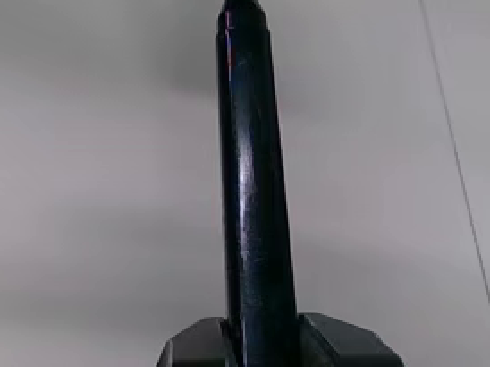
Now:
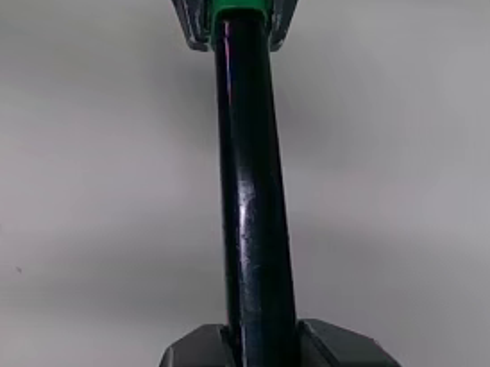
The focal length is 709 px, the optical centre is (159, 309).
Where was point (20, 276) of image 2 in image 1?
out of view
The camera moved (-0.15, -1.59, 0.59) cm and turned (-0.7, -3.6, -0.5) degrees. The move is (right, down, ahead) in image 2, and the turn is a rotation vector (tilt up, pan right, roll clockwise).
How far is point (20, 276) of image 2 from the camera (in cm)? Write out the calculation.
Same point in image 1: out of view, so can't triangulate
Depth: about 20.9 cm
